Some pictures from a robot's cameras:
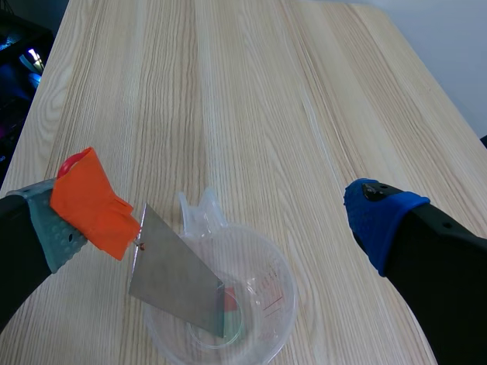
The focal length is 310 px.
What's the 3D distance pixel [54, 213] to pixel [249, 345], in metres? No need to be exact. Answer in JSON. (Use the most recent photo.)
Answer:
{"answer_m": 0.21}
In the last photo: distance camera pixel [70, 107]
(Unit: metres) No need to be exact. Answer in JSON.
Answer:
{"answer_m": 0.37}
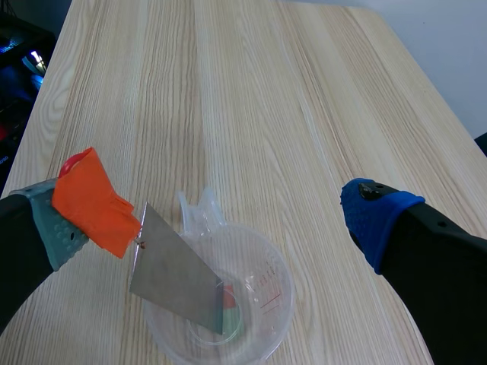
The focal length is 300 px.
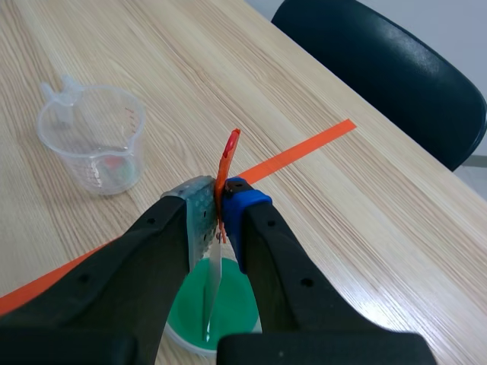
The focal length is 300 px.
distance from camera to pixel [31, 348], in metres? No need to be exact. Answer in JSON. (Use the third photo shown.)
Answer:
{"answer_m": 0.04}
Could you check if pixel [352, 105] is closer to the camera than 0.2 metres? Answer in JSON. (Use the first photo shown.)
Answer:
{"answer": false}
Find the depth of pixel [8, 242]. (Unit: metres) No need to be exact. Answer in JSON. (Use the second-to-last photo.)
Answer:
{"answer_m": 0.08}
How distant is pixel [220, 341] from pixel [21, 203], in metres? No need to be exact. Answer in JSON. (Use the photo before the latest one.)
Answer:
{"answer_m": 0.21}
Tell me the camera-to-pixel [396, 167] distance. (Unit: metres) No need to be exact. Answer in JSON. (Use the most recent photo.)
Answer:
{"answer_m": 0.41}
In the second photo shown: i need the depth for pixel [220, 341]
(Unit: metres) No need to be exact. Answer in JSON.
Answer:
{"answer_m": 0.24}
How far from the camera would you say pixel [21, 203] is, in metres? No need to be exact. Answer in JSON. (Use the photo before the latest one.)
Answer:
{"answer_m": 0.08}
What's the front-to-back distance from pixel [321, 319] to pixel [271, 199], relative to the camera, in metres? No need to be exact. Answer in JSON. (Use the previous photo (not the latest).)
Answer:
{"answer_m": 0.06}
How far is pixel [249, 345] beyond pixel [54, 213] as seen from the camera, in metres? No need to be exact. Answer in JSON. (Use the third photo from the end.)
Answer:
{"answer_m": 0.15}
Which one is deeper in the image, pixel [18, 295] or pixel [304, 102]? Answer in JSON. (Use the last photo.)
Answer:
{"answer": "pixel [304, 102]"}
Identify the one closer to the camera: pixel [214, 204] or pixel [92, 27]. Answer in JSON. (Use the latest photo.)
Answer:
{"answer": "pixel [214, 204]"}
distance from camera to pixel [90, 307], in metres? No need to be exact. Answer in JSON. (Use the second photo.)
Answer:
{"answer_m": 0.24}
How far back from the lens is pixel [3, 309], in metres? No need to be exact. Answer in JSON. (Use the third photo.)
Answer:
{"answer_m": 0.25}
